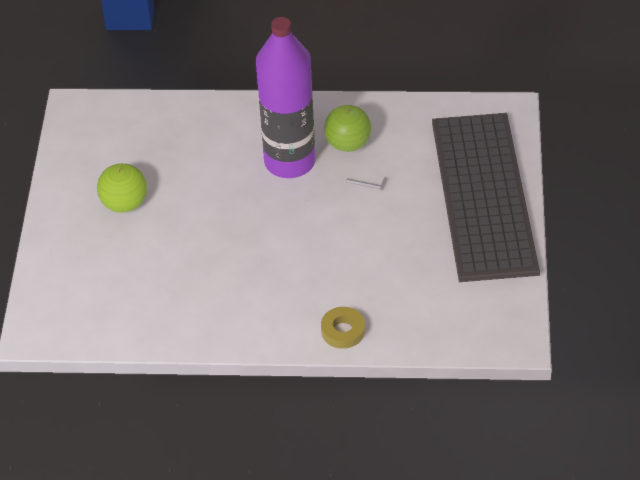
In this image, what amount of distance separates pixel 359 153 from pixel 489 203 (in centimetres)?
25.2

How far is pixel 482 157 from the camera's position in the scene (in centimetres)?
309.8

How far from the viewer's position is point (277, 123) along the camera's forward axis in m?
3.007

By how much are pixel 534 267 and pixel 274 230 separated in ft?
1.410

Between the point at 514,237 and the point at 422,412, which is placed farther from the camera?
the point at 422,412

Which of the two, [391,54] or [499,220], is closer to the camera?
[499,220]

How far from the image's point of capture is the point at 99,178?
9.963 feet

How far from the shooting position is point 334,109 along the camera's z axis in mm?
3116

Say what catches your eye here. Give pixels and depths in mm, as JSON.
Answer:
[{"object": "keyboard", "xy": [484, 198], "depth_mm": 3038}]

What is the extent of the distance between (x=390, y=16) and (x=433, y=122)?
53.49 inches

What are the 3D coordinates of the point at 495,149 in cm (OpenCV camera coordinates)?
(29.6, -15.2, 310.9)

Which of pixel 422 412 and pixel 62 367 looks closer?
pixel 62 367

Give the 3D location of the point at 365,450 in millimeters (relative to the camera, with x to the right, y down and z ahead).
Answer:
(90, 416, 3652)

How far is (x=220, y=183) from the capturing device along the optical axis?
3.101 meters

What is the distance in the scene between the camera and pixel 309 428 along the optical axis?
369.1cm

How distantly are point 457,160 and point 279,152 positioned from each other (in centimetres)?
30.0

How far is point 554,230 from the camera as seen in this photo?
4.011 meters

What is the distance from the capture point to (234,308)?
115.14 inches
